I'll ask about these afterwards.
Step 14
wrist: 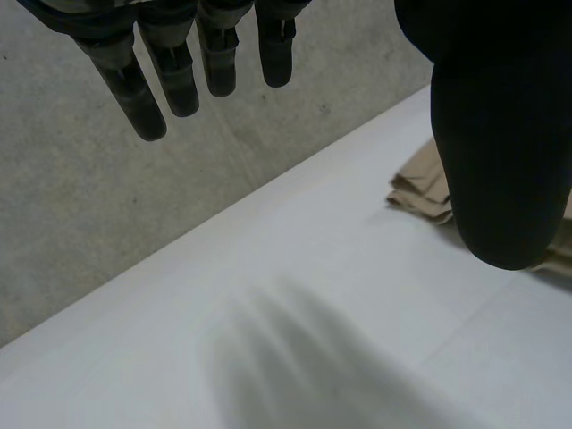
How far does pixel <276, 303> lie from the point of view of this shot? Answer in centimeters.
Pixel <276, 303> sits about 30.7 cm away.

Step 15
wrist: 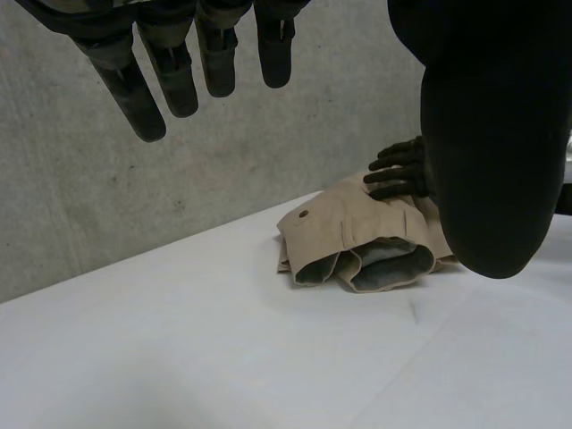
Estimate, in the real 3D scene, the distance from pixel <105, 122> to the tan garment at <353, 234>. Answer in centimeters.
47.4 cm

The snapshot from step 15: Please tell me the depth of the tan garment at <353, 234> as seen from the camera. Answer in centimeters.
The depth is 44.9 cm.

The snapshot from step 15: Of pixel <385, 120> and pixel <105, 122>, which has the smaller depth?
Looks like pixel <105, 122>.

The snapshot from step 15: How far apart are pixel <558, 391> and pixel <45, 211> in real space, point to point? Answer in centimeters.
Approximately 69.5 cm.

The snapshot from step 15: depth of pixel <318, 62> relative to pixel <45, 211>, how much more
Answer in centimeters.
Pixel <318, 62> sits 36.3 cm further back.

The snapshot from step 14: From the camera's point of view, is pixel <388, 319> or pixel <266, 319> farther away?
Pixel <266, 319> is deeper.

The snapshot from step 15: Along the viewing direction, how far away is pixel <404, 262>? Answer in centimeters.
Maybe 47.3 cm.

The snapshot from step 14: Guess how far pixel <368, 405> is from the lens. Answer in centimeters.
18.6 cm, roughly.

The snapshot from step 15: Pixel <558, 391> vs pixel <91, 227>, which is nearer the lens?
Pixel <558, 391> is closer to the camera.

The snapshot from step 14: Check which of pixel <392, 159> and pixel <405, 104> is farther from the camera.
Pixel <405, 104> is further.

